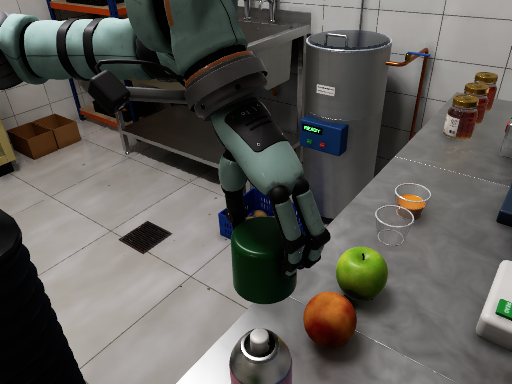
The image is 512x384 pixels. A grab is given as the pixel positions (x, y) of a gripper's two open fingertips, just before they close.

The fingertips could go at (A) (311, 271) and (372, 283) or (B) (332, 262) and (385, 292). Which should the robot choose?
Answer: B

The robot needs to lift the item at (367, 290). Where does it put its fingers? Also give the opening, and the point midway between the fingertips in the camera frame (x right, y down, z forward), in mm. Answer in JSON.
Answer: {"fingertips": [[330, 268], [393, 279]], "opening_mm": 90, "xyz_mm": [154, 120, 606]}

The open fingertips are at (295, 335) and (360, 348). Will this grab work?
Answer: No

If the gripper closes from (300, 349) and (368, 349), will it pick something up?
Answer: No

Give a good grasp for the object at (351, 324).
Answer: [[299, 316], [361, 326]]

